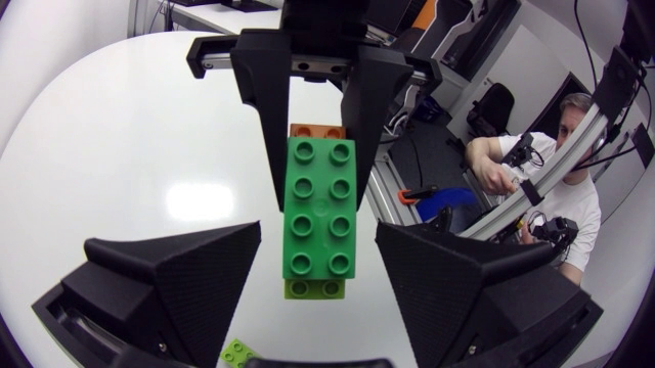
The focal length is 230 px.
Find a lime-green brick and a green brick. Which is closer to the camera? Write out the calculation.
Lime-green brick: pixel (237, 353), depth ≈ 17.3 cm
Green brick: pixel (321, 170), depth ≈ 10.7 cm
Comparison: 10.7 < 17.3
Answer: green brick
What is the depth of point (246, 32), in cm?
10.7
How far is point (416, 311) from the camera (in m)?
0.067
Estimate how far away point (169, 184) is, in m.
0.306
